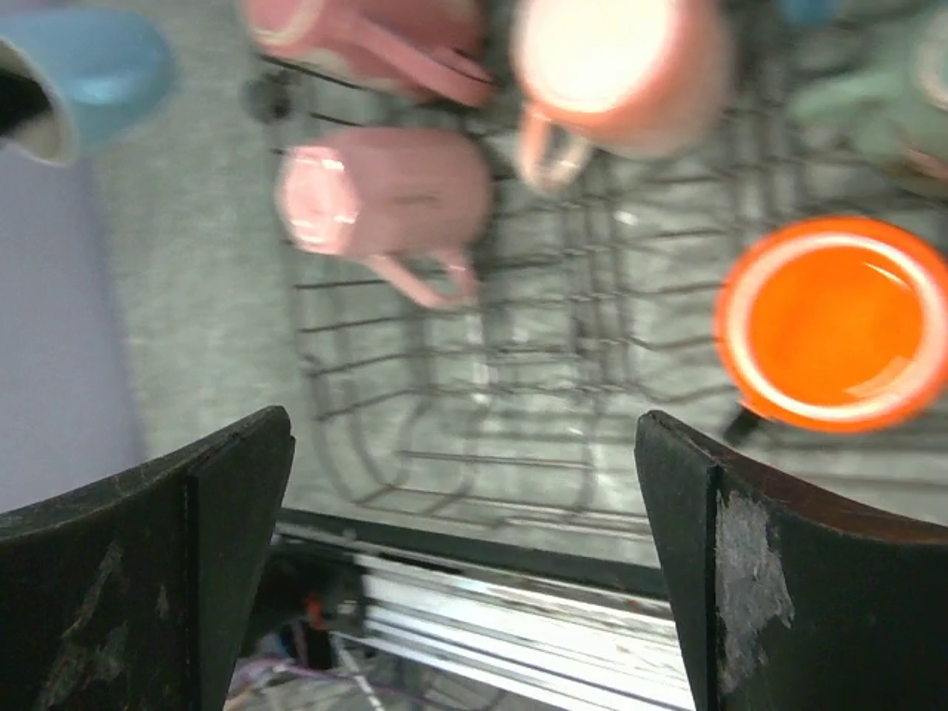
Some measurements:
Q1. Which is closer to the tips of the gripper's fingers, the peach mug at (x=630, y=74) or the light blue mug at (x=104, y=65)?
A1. The peach mug.

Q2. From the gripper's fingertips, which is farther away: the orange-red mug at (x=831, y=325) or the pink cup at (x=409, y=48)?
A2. The pink cup.

